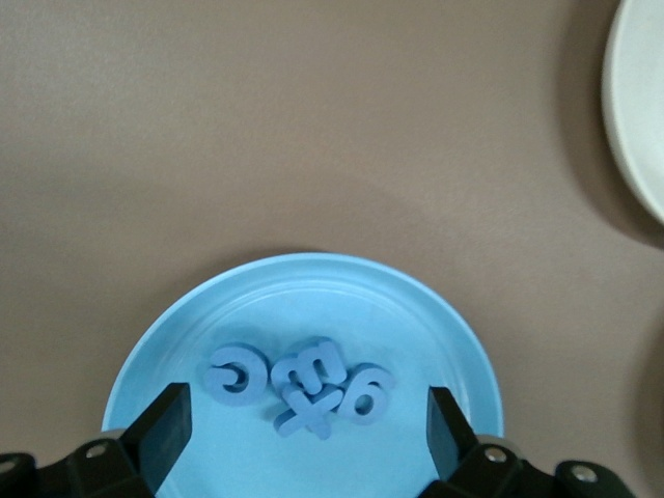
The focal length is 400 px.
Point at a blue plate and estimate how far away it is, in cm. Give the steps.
Pixel: (273, 303)
Edge pixels: (118, 375), (494, 375)
Size in pixels = 494 − 118 = 376 px
Actual size ≈ 17.8 cm
Distance = focal length × actual size / size in pixels = 400 × 17.8 / 376 = 18.9 cm
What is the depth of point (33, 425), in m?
0.20
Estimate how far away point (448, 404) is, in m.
0.13
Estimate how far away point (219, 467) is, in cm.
21.1
